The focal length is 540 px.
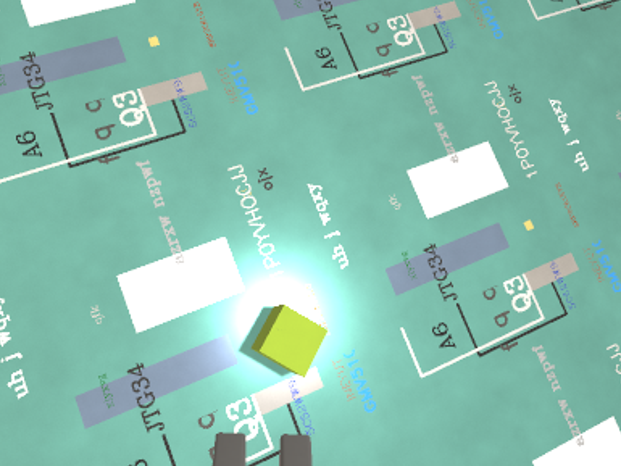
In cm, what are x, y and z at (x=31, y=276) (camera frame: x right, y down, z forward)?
(-20.1, 3.1, 37.2)

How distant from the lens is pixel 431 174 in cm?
47.4

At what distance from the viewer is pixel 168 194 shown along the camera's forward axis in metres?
0.41

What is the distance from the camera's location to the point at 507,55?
1.695 ft

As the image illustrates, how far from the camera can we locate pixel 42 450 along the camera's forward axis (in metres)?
0.36

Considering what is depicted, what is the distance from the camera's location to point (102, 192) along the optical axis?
1.295 ft

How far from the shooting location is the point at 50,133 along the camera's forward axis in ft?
1.28

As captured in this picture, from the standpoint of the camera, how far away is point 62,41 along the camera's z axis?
15.88 inches

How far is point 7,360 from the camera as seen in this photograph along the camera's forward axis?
14.18 inches

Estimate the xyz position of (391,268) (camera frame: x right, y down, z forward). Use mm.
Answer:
(63, 28, 450)
